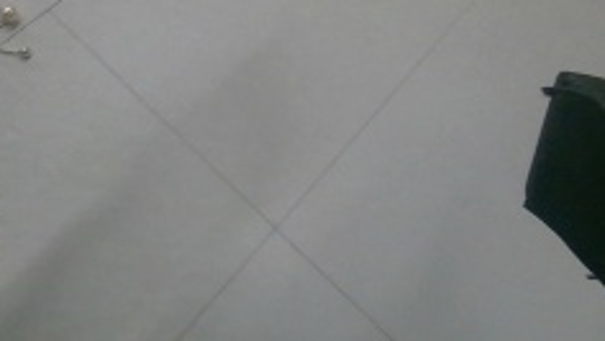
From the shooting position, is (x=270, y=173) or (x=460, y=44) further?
(x=460, y=44)

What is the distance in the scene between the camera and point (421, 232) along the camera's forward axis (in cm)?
16.7

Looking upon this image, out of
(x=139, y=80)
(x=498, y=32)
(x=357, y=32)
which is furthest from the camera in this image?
(x=498, y=32)

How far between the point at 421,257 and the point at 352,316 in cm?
2.7

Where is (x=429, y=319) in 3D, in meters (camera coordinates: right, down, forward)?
(0.033, 0.040, 0.159)

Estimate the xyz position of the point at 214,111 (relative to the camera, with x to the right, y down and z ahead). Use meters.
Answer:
(-0.026, -0.017, 0.157)

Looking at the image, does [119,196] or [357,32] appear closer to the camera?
[119,196]

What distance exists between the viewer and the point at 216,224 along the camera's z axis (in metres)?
0.15

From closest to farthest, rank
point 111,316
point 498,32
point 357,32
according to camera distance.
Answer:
point 111,316
point 357,32
point 498,32

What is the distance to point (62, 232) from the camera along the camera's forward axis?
13.4 cm

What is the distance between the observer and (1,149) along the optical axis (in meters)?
0.14

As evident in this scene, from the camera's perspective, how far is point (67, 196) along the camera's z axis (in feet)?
0.45

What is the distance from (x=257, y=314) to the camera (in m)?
0.14

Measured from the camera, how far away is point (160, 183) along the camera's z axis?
5.72 inches

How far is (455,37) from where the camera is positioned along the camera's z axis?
0.19 meters

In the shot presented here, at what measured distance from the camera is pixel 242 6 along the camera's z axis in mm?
170

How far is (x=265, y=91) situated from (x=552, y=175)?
92 millimetres

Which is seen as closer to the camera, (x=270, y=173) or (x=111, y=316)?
(x=111, y=316)

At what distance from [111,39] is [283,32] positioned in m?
0.05

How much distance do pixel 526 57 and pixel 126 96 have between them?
136 mm

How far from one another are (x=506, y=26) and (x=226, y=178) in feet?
0.38

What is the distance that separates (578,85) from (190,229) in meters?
0.09

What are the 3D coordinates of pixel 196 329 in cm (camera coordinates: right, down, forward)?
(-2.7, 3.9, 13.7)
